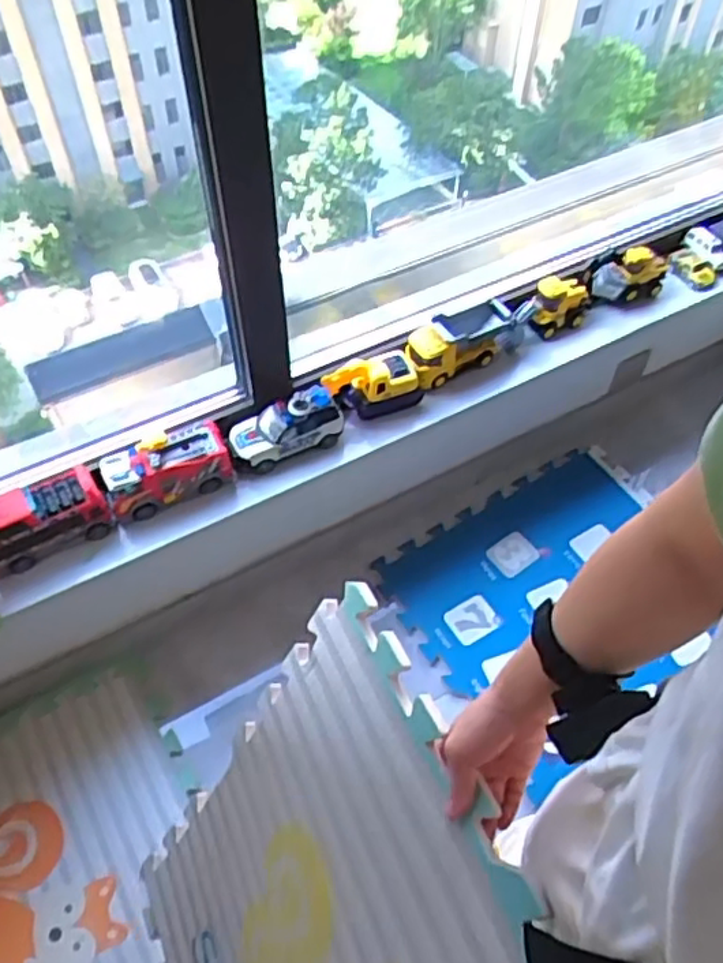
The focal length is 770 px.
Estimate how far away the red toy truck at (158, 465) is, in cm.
117.7
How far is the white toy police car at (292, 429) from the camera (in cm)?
122.1
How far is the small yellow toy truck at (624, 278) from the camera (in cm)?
145.3
